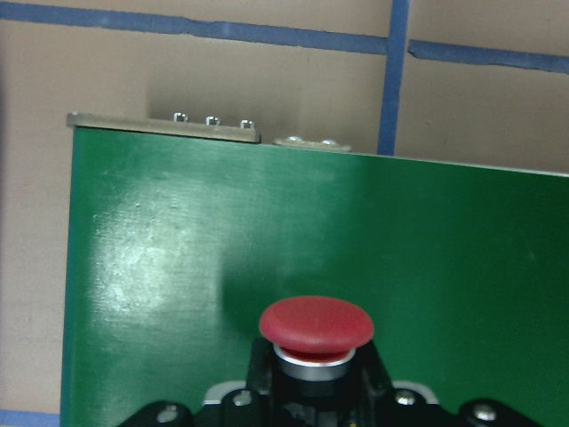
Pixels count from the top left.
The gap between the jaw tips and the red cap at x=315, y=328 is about 2.5 centimetres.
